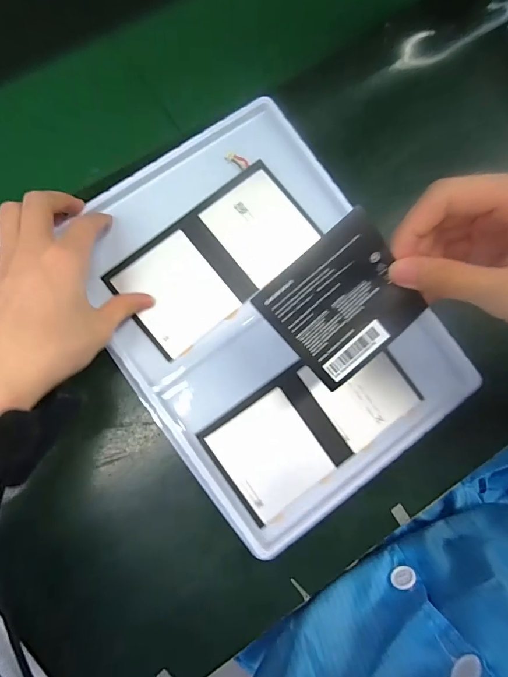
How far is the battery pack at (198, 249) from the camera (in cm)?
32.5
